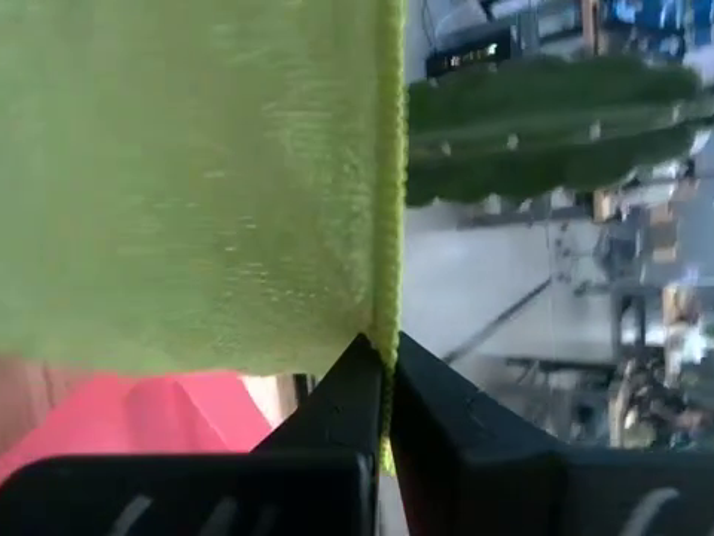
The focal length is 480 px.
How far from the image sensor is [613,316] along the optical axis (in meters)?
3.640

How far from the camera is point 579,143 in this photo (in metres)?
0.221

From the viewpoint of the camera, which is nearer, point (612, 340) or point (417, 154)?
point (417, 154)

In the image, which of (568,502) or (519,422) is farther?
(519,422)

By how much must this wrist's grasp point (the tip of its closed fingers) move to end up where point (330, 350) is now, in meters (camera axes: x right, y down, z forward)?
(-0.014, 0.007, 0.042)

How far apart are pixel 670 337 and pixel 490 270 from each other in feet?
4.316

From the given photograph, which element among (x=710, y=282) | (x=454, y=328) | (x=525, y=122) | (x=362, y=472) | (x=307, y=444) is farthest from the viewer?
(x=710, y=282)

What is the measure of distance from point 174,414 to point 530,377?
3345 mm

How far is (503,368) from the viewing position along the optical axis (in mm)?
3398

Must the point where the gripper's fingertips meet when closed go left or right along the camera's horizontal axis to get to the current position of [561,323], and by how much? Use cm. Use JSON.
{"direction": "right", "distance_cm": 156.8}

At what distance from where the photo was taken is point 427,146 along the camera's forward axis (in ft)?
0.816

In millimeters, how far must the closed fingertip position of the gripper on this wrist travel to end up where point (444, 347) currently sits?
2644

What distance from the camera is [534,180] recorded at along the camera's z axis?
9.40 inches

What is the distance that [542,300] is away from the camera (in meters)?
3.959

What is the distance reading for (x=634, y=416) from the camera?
2.795m

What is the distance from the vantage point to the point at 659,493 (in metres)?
0.037

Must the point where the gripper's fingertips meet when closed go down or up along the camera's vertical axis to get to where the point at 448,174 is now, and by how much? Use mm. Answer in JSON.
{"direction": "up", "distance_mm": 67}

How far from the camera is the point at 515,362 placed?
3.563m

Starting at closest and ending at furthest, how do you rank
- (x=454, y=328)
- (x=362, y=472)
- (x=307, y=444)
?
1. (x=362, y=472)
2. (x=307, y=444)
3. (x=454, y=328)

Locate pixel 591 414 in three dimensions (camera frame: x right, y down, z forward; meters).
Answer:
(1.366, 0.857, 2.868)

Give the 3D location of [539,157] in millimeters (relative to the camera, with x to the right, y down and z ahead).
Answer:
(85, -52, 230)

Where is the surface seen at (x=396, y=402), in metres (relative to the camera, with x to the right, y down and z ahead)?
(0.007, 0.024, 0.088)

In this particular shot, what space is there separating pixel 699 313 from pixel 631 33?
197.2 centimetres

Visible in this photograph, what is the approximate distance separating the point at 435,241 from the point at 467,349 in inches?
29.34

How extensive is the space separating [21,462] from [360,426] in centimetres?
32.4
